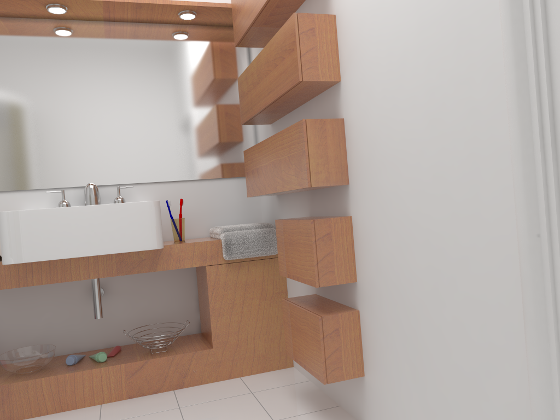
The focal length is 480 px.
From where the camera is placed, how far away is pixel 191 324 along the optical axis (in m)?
2.75

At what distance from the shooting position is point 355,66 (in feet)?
5.48

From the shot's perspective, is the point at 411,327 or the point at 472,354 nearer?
the point at 472,354

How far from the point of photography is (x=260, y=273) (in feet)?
8.25

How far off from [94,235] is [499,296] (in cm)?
162

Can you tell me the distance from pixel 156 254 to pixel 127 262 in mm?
139

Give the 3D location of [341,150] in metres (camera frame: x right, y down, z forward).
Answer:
(0.23, -0.22, 1.78)

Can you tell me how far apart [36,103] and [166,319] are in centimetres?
134

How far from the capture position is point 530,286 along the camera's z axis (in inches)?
38.0

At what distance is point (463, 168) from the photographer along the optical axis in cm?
120

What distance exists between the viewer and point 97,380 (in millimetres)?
2253

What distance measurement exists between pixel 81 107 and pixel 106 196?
0.49 m

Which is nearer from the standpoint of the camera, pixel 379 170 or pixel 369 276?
pixel 379 170

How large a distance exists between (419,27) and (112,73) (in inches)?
73.0

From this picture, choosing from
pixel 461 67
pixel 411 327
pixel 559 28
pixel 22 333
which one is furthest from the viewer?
pixel 22 333

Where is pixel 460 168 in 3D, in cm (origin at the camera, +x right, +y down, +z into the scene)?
(45, -10, 121)

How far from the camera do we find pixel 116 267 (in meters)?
2.29

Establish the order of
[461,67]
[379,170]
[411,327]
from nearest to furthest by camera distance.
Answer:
[461,67]
[411,327]
[379,170]

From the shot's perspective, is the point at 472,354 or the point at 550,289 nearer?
the point at 550,289

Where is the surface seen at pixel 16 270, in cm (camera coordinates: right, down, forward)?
(-117, 27, 216)

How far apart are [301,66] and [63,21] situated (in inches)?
61.0

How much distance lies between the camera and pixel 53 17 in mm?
2525

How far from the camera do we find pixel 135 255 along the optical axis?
232 cm
